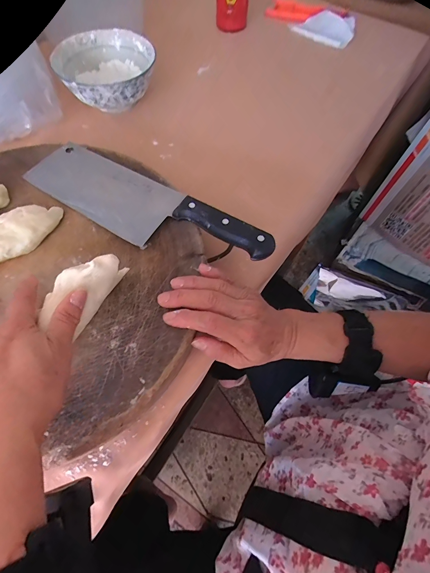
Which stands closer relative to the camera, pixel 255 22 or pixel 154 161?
pixel 154 161

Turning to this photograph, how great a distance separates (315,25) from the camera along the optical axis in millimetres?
636

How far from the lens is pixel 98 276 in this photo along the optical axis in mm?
247

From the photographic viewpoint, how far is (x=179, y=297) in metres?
0.265

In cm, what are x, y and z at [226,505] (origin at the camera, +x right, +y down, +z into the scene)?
(3.4, 61.9, 81.5)

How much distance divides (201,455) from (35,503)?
0.821m

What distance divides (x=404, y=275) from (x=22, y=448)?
1.122 metres

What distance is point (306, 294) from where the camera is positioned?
114.0 cm

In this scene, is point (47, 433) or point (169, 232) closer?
point (47, 433)

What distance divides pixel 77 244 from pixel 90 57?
358mm

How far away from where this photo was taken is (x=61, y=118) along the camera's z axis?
1.440 feet

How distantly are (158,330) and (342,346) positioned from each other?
18.6 centimetres

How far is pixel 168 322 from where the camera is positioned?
26.2 centimetres

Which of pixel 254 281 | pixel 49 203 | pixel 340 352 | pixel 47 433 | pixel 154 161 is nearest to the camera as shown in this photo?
pixel 47 433

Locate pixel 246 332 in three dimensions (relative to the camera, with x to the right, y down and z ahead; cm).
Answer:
(2.9, 4.2, 26.7)

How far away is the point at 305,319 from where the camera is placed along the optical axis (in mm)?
318

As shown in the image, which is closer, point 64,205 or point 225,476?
point 64,205

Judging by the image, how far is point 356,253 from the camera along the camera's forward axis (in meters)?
1.013

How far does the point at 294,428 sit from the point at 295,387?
0.171ft

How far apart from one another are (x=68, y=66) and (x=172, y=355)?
18.63 inches

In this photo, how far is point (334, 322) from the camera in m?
0.310

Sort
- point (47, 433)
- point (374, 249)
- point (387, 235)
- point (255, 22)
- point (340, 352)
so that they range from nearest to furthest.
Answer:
point (47, 433), point (340, 352), point (255, 22), point (387, 235), point (374, 249)

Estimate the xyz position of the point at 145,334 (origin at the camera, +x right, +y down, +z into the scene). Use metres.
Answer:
(-0.063, 0.043, 0.263)
